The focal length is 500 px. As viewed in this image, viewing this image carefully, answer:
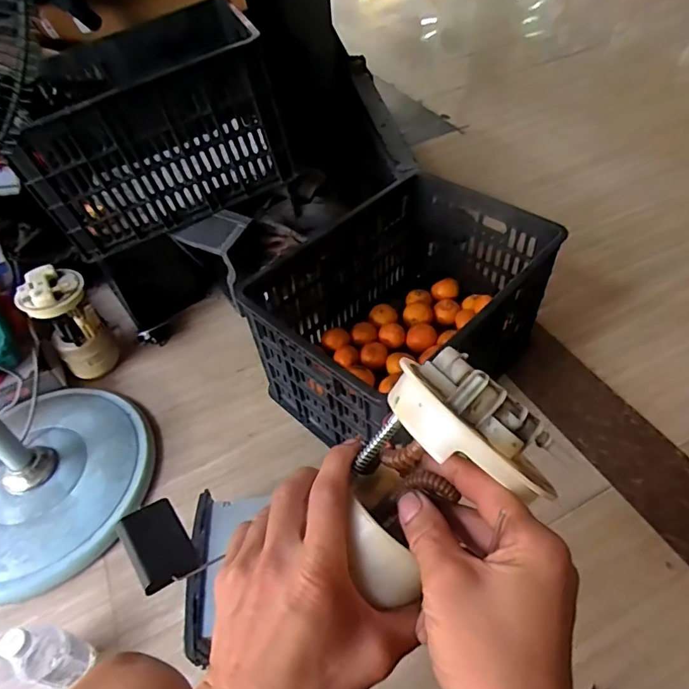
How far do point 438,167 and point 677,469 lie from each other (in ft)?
3.265

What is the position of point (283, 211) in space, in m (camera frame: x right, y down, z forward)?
(-0.130, -0.283, 1.041)

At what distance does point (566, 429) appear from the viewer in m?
0.914

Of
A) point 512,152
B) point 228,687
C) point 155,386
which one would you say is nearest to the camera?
point 228,687

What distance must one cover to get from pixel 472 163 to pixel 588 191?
1.106ft

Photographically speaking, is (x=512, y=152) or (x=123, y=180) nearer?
(x=123, y=180)

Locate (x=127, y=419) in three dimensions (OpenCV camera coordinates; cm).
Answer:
(-41.8, 14.3, 95.3)

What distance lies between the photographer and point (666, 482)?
830 millimetres

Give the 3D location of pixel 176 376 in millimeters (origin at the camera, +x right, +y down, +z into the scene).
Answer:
(-361, 67, 1065)

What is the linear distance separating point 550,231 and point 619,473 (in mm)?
424

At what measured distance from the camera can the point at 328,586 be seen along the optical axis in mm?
268

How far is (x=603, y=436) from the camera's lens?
2.926 feet

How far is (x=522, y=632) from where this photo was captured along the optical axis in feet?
0.738

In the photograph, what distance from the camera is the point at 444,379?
12.34 inches

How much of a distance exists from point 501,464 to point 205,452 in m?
0.752

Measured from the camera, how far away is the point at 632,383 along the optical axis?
0.963 m

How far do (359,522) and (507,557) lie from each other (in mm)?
84

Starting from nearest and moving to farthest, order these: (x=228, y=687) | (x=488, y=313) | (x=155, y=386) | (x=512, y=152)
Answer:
1. (x=228, y=687)
2. (x=488, y=313)
3. (x=155, y=386)
4. (x=512, y=152)

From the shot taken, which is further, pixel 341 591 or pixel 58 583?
pixel 58 583

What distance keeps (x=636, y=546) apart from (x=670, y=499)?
11.2 centimetres

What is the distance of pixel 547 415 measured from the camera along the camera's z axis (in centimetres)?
93.9

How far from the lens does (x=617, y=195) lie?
1.379m

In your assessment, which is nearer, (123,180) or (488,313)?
(488,313)
